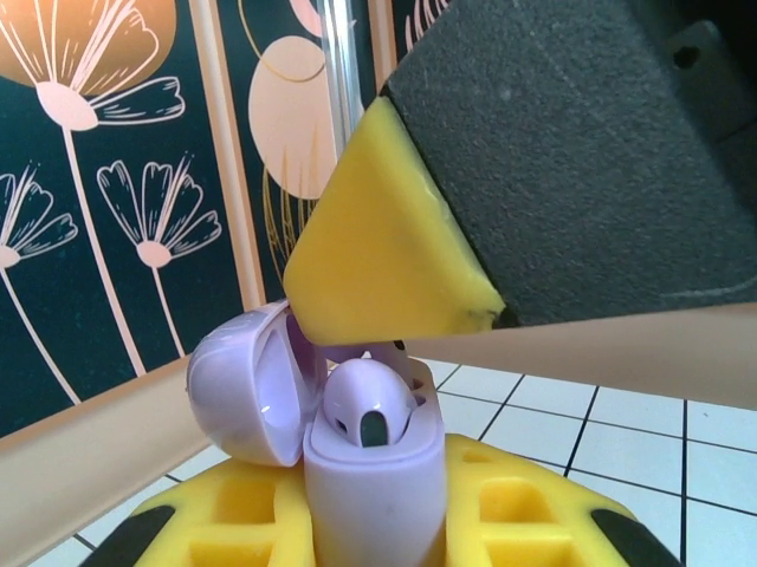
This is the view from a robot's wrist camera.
The camera is separated from the lilac earbud @ [369, 402] by 6.2 cm.
The width across the lilac earbud @ [369, 402] works out to 1.3 cm.
The camera sees the lid at a depth of 6.6 cm.
